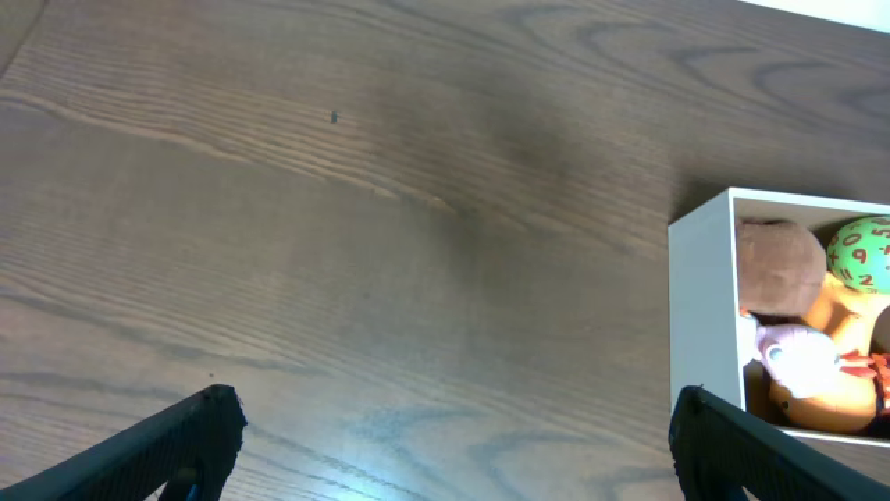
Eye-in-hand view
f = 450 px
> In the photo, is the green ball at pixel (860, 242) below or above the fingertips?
In the photo, the green ball at pixel (860, 242) is above the fingertips.
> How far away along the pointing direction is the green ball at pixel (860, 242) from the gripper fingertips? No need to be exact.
26 cm.
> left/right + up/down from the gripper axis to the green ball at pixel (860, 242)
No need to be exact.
Move the gripper 34 cm right and 8 cm down.
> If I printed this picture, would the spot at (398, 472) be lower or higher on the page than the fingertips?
In the picture, the spot at (398, 472) appears lower than the fingertips.
